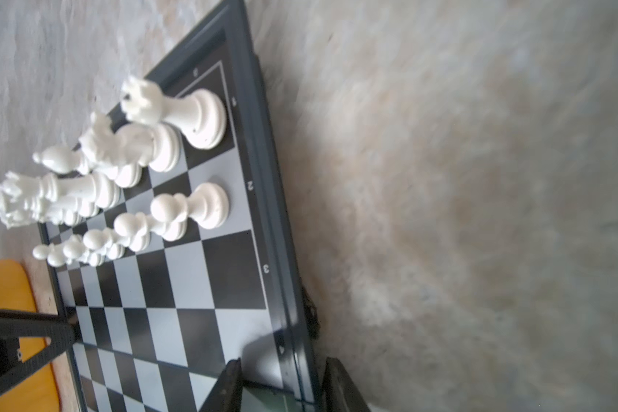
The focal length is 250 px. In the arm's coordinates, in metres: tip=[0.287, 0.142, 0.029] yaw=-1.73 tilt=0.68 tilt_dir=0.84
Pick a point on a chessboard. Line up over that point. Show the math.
Chessboard: at (179, 308)
Going straight down, the gripper lands at: (279, 373)
Gap right in the picture ≈ -0.058 m
Gap up in the picture ≈ 0.012 m
Picture right, in the arm's axes = (cos(yaw), sin(yaw)) = (cos(-1.73), sin(-1.73)) = (-0.159, -0.987)
Picture up, in the arm's axes = (-sin(yaw), cos(yaw)) = (0.987, -0.159)
Move = gap right × picture right + gap up × picture up = -0.058 × (-0.159, -0.987) + 0.012 × (0.987, -0.159) = (0.021, 0.055) m
Goal = tip + move = (0.287, 0.142) + (0.021, 0.055) = (0.308, 0.197) m
Length of the move = √(0.021² + 0.055²) = 0.059 m
Lined up before moving (within 0.02 m)? 0.059 ≥ 0.02, so no
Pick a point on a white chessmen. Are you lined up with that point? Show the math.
White chessmen: at (197, 114)
Going straight down, the gripper lands at: (279, 373)
Gap right in the picture ≈ -0.028 m
Gap up in the picture ≈ 0.090 m
Picture right, in the arm's axes = (cos(yaw), sin(yaw)) = (cos(-1.73), sin(-1.73)) = (-0.159, -0.987)
Picture up, in the arm's axes = (-sin(yaw), cos(yaw)) = (0.987, -0.159)
Move = gap right × picture right + gap up × picture up = -0.028 × (-0.159, -0.987) + 0.090 × (0.987, -0.159) = (0.093, 0.013) m
Goal = tip + move = (0.287, 0.142) + (0.093, 0.013) = (0.380, 0.155) m
Length of the move = √(0.093² + 0.013²) = 0.094 m
Lined up (within 0.02 m)? 0.094 ≥ 0.02, so no
